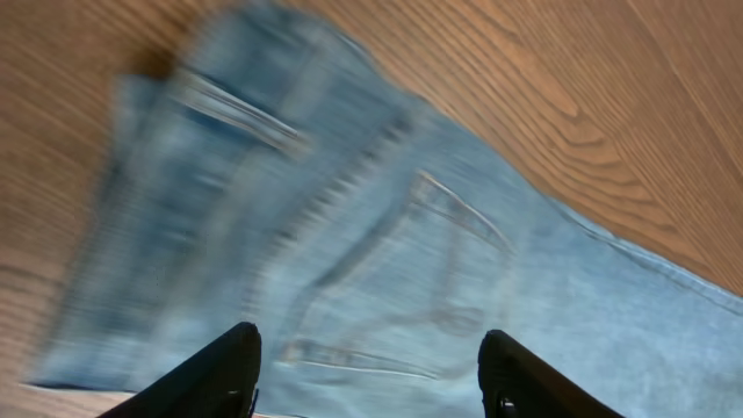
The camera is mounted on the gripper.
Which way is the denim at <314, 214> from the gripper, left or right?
left
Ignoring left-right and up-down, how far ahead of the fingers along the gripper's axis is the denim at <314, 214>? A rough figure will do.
roughly 15 centimetres
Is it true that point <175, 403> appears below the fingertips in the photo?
yes
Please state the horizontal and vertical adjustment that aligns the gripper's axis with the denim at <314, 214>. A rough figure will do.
left by 4 centimetres, down by 4 centimetres
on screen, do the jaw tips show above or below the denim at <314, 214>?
below
